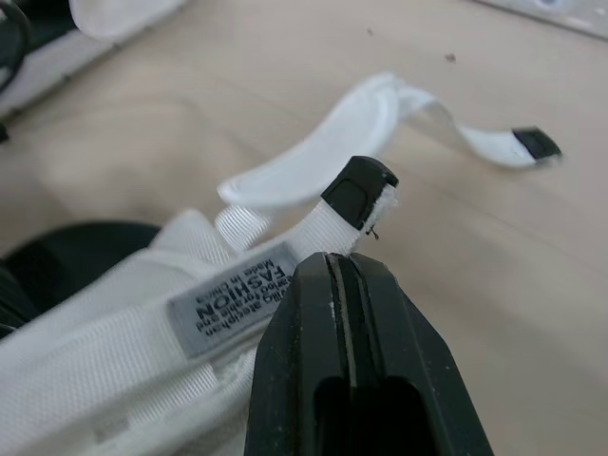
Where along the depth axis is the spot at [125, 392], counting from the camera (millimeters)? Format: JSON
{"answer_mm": 81}
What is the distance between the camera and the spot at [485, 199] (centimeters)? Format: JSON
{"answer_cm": 17.3}
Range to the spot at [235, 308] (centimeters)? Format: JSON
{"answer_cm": 8.9}
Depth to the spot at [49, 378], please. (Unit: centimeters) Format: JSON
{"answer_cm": 8.4}
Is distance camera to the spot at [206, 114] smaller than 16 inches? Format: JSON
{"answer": true}
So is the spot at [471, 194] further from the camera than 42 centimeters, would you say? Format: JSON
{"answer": false}
